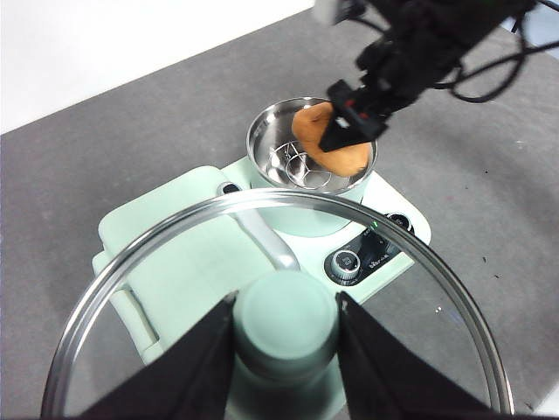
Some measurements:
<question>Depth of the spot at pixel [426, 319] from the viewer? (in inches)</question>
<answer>19.7 inches</answer>
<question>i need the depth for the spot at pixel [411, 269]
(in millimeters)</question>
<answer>540 millimeters</answer>
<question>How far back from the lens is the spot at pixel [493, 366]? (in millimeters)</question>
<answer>137 millimeters</answer>
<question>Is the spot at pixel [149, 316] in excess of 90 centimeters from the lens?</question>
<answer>No</answer>
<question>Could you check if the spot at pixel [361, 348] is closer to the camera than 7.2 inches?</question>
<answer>Yes</answer>
